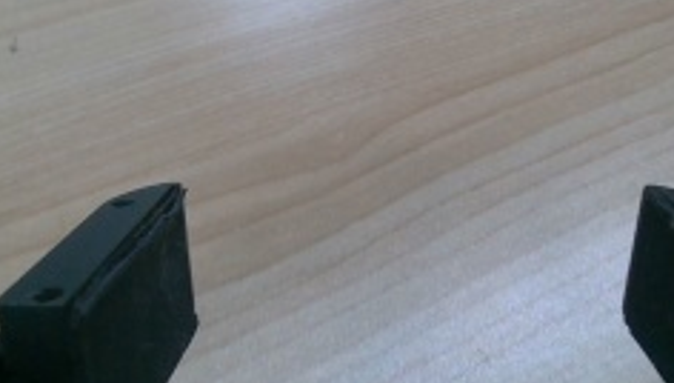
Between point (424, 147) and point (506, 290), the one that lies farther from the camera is point (424, 147).
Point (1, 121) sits 7.3 inches from the camera.
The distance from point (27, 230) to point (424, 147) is 4.2 inches.
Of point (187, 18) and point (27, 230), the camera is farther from point (187, 18).
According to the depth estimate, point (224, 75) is 7.5 inches from the camera.
